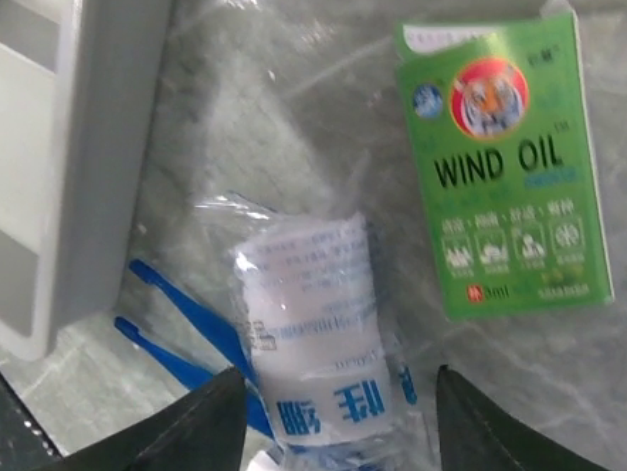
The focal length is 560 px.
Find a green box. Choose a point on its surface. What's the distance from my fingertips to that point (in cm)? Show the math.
Where the fingertips would meet: at (339, 382), depth ≈ 14.9 cm
Green box: at (495, 102), depth ≈ 10.8 cm
Ahead = object depth - fingertip depth = 10.8 - 14.9 = -4.1 cm
Right of the fingertips ≈ 3.2 cm
Down from the fingertips ≈ -5.9 cm
Total distance = sqrt(ahead^2 + right^2 + down^2) = sqrt((-4.1)^2 + 3.2^2 + (-5.9)^2) = 7.9 cm
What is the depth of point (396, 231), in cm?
14.3
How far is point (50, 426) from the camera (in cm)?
23.7
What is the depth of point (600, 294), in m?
0.113
